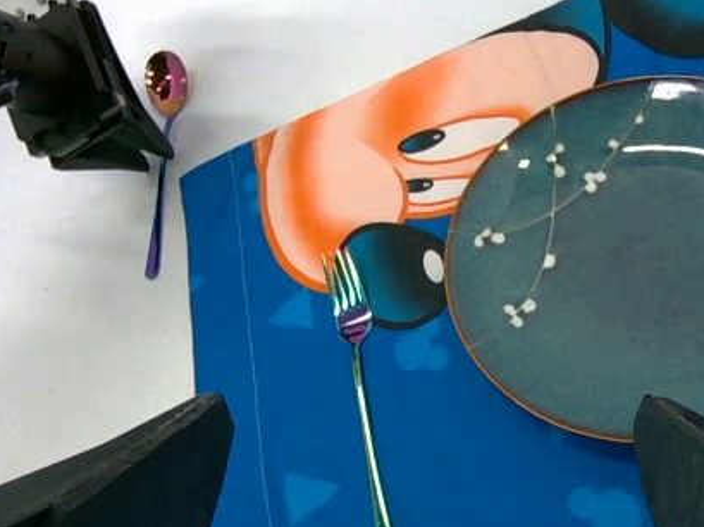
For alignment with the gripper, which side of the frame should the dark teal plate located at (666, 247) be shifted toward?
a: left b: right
a
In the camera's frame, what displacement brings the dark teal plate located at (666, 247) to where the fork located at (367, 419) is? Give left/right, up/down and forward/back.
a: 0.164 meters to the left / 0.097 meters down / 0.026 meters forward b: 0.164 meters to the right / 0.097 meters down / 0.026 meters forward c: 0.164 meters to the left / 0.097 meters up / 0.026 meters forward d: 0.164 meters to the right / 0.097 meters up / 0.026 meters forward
a
